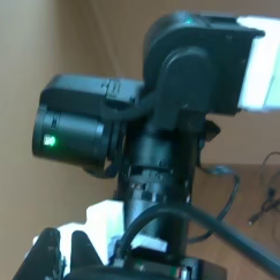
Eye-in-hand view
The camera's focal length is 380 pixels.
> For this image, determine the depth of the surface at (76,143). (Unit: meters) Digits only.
0.274
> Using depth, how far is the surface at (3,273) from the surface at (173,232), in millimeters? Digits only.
654
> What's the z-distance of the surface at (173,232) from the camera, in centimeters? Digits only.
26.1
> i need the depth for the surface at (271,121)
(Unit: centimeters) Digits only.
101.9
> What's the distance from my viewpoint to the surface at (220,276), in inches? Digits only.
10.8
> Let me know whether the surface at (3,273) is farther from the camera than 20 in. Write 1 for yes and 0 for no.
1
